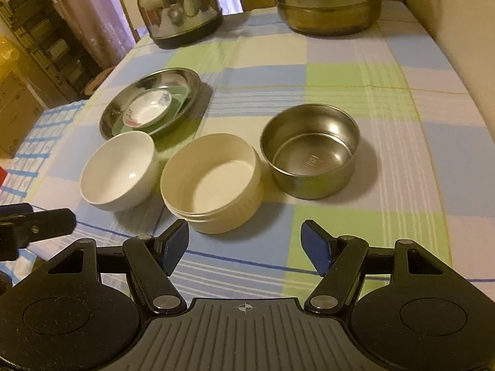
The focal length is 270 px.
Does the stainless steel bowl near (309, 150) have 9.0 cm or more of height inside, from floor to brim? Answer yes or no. no
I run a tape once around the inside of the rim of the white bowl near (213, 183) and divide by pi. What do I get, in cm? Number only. 11.0
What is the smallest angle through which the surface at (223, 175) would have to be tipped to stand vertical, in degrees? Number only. 89
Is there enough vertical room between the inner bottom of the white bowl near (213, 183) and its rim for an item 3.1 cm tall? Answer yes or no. yes
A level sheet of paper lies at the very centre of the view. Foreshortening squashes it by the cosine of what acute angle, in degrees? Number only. 37
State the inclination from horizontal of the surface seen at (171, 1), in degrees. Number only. 80
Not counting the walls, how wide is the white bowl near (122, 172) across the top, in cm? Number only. 11.8
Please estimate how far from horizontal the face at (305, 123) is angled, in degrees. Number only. 79
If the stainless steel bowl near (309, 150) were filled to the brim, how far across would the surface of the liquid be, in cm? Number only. 10.7
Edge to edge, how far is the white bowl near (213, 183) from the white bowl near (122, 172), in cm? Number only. 1.5
